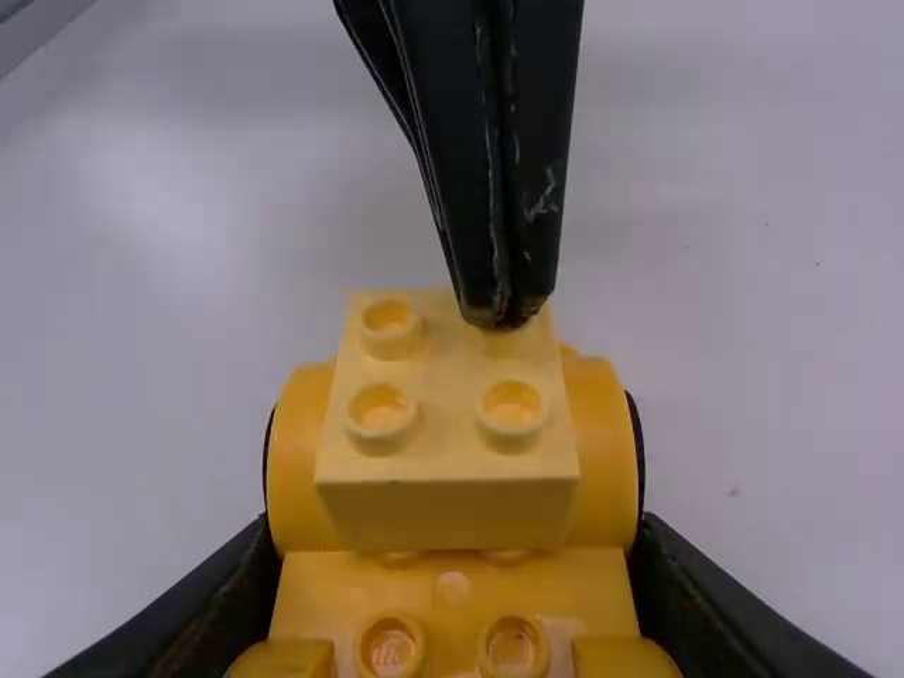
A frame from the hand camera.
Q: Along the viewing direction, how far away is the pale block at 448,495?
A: About 0.068 m
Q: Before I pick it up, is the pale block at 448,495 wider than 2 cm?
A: Yep
